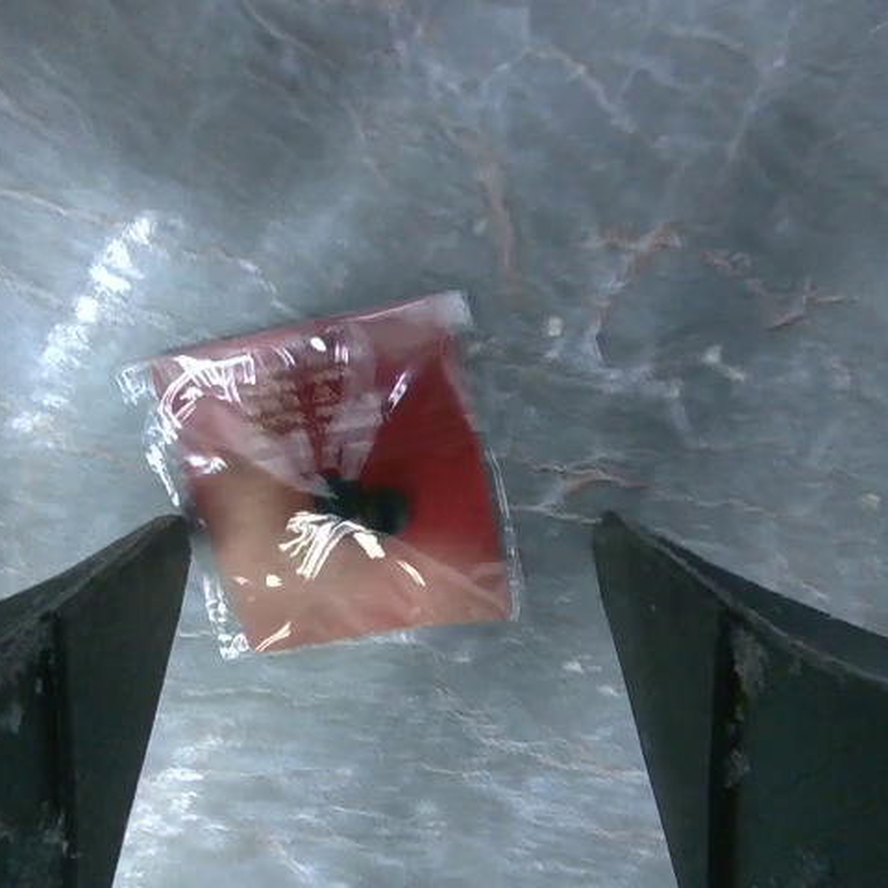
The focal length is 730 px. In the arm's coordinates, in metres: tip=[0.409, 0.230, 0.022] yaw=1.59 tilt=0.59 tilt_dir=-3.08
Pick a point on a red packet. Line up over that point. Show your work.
Red packet: pixel (319, 444)
Going straight down, the gripper lands at: (389, 533)
Offset right in the picture: about -0.014 m
Offset up in the picture: about 0.020 m
Picture right, in the arm's axes = (cos(yaw), sin(yaw)) = (cos(1.59), sin(1.59)) = (-0.019, 1.000)
Picture up, in the arm's axes = (-sin(yaw), cos(yaw)) = (-1.000, -0.019)
Move = offset right * picture right + offset up * picture up = -0.014 * (-0.019, 1.000) + 0.020 * (-1.000, -0.019) = (-0.020, -0.014) m
Target = tip + move = (0.409, 0.230) + (-0.020, -0.014) = (0.389, 0.216) m
Length of the move = sqrt((-0.020)^2 + (-0.014)^2) = 0.024 m
Lined up before the move (within 0.02 m)? 0.024 >= 0.02, so no
